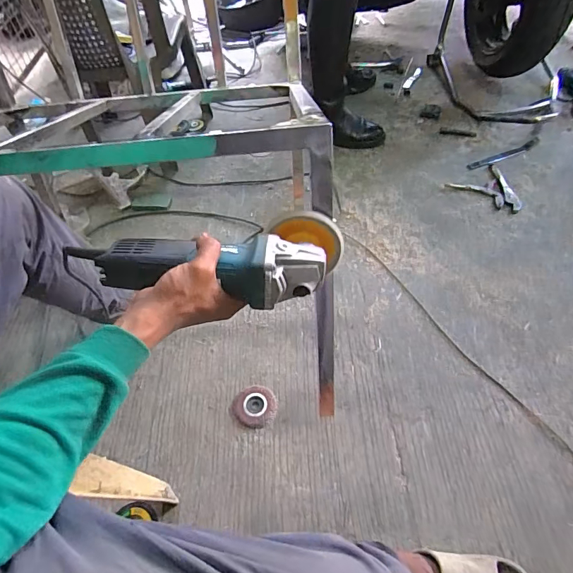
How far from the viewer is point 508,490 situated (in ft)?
2.507

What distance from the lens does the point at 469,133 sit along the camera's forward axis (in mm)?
1481

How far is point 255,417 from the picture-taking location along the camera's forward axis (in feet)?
2.754

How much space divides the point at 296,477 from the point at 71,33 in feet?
4.204

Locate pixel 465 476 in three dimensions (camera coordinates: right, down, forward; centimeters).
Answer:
(34.3, 36.6, 77.8)

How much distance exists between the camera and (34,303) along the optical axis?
40.54 inches

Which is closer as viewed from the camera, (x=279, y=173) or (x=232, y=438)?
(x=232, y=438)

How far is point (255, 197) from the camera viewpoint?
129.1cm

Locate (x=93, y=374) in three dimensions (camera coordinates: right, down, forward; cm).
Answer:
(-16.8, 7.6, 33.7)

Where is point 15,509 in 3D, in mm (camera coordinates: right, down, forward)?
(-194, 159, 276)

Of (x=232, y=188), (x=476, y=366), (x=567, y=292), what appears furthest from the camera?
(x=232, y=188)

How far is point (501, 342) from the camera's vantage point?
0.951 m

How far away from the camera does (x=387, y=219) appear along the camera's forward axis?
1217 mm

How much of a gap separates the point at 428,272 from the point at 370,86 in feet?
3.432

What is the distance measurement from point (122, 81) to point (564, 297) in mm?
1394

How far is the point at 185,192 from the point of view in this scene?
132.6cm

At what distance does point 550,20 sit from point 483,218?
746 mm

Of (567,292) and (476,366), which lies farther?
(567,292)

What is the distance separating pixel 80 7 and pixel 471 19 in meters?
1.584

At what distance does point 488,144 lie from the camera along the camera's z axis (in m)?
1.450

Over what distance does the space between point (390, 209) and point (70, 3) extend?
1049 mm

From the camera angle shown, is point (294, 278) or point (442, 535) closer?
point (294, 278)

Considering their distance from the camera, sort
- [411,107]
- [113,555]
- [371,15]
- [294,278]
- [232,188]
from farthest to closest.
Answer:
1. [371,15]
2. [411,107]
3. [232,188]
4. [294,278]
5. [113,555]
